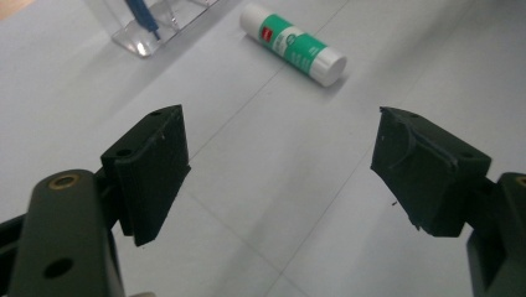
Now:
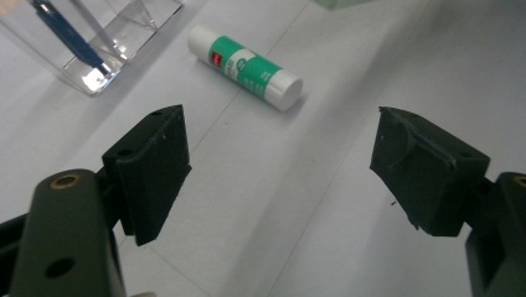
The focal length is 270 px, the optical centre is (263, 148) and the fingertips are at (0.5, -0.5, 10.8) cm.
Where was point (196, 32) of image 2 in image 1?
[250, 9]
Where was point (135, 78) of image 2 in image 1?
[185, 47]
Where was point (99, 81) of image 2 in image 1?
[152, 45]
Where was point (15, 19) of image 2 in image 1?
out of view
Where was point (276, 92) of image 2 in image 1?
[322, 66]
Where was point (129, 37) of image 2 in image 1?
[184, 9]
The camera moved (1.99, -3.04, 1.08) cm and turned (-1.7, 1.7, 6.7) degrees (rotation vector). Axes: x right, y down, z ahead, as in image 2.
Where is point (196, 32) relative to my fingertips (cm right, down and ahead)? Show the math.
Same point in image 1: (250, 9)
Lens distortion: small
Without the rotation = (250, 9) rotated by (1.7, -1.7, -6.7) degrees = (225, 1)
Shift in y = 1 - 32 = -31 px
Pixels from centre = 1 - 148 = -147 px
Depth = (focal length · move down - pixels from centre · move ahead) / shift = (270 · (-3.04) - (-147) · 1.08) / (-31) = (-820.8 - (-158.76)) / (-31) = -662.04 / (-31) = 21.4 cm
Right of the camera = (x - centre x) · depth / focal length = (196 - 263) · 21.4 / 270 = -5.3 cm
Down from the camera = (y - centre y) · depth / focal length = (32 - 148) · 21.4 / 270 = -9.2 cm
From the fingertips = (right, down, depth) - fingertips = (-5.3, -9.2, 21.4) - (0.5, -0.5, 10.8) = (-5.8, -8.7, 10.6) cm
Would closing now pinch that exact spot? no
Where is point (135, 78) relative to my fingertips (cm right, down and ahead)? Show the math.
Same point in image 1: (185, 47)
Lens distortion: small
Without the rotation = (185, 47) rotated by (1.7, -1.7, -6.7) degrees = (163, 47)
Shift in y = 47 - 78 = -31 px
Pixels from centre = 47 - 148 = -101 px
Depth = (focal length · move down - pixels from centre · move ahead) / shift = (270 · (-3.04) - (-101) · 1.08) / (-31) = (-820.8 - (-109.08)) / (-31) = -711.72 / (-31) = 23.0 cm
Right of the camera = (x - centre x) · depth / focal length = (135 - 263) · 23.0 / 270 = -10.9 cm
Down from the camera = (y - centre y) · depth / focal length = (78 - 148) · 23.0 / 270 = -6.0 cm
From the fingertips = (right, down, depth) - fingertips = (-10.9, -6.0, 23.0) - (0.5, -0.5, 10.8) = (-11.4, -5.5, 12.2) cm
Would closing now pinch that exact spot? no
